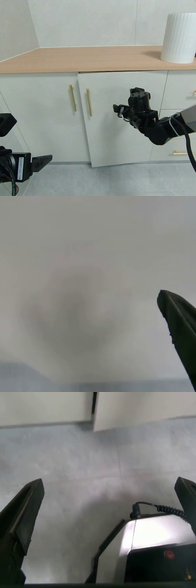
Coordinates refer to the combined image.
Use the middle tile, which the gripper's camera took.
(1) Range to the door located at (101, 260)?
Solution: about 24.9 cm
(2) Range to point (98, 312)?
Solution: about 35.0 cm
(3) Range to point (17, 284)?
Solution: about 29.2 cm
